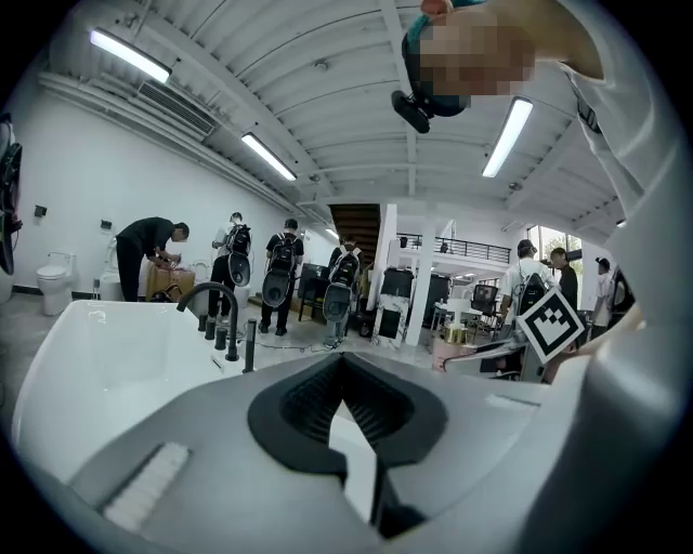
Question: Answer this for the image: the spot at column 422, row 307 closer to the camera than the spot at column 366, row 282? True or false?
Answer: True.

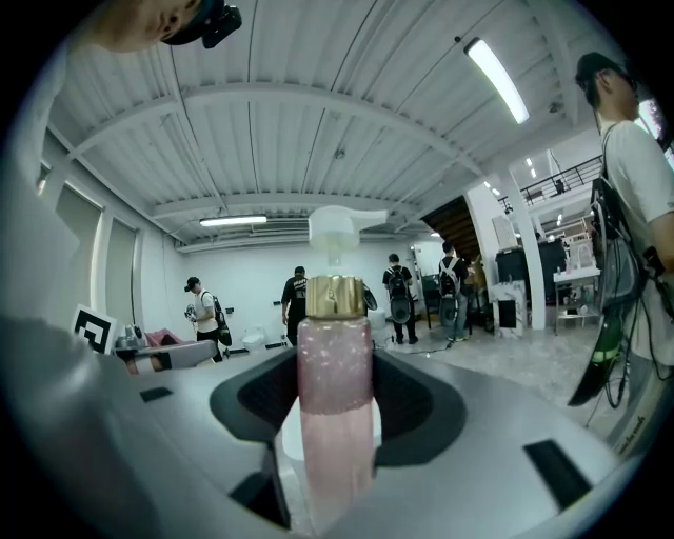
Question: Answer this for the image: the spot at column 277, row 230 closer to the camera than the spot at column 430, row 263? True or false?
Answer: True.

